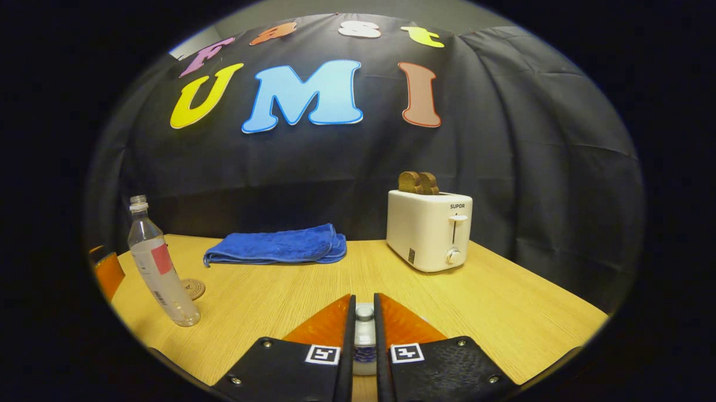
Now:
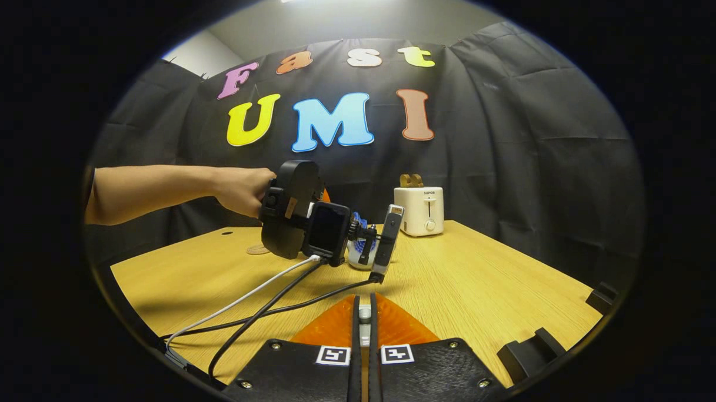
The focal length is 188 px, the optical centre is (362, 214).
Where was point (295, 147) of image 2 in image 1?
[245, 127]
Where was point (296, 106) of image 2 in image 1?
[259, 75]
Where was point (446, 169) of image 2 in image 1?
[454, 168]
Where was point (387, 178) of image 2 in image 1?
[376, 176]
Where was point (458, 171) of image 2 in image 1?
[469, 172]
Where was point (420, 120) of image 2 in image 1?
[425, 101]
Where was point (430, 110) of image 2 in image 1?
[438, 91]
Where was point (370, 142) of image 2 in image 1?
[356, 121]
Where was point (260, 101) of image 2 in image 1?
[219, 73]
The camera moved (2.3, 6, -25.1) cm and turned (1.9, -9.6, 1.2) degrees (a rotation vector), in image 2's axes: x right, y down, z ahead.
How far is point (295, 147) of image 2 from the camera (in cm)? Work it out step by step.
Same point in image 1: (245, 127)
Lens distortion: too large to triangulate
Depth by eye: about 73.0 cm
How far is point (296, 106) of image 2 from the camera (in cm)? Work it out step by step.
Same point in image 1: (259, 75)
Lens distortion: too large to triangulate
Depth by eye: about 70.4 cm
